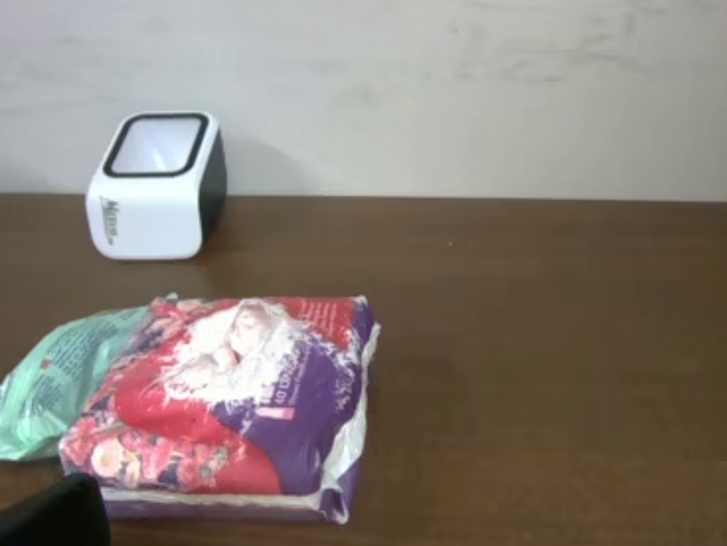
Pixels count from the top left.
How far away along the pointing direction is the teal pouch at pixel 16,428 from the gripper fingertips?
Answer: 16.8 cm
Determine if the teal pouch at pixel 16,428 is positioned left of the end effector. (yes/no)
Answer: yes
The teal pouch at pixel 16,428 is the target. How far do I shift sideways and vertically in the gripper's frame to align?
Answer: 19.0 cm to the left and 11.7 cm down
